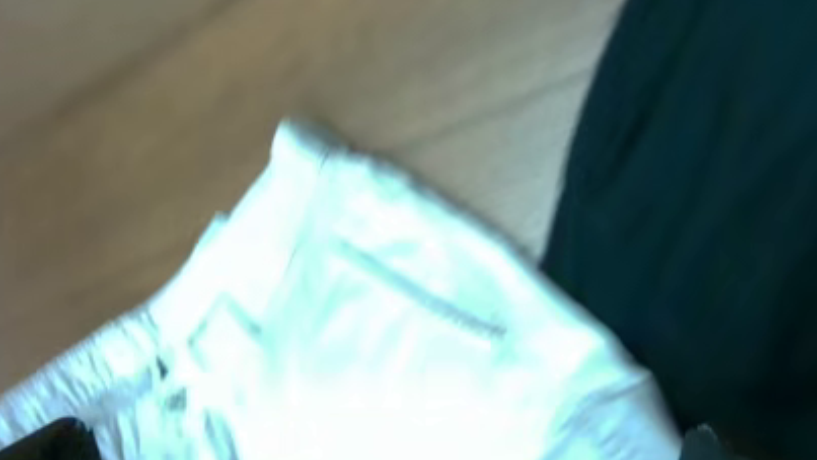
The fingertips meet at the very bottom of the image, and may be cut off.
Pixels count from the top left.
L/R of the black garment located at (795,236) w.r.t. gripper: right
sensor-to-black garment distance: 311 mm
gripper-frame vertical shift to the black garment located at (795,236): down: 67 mm
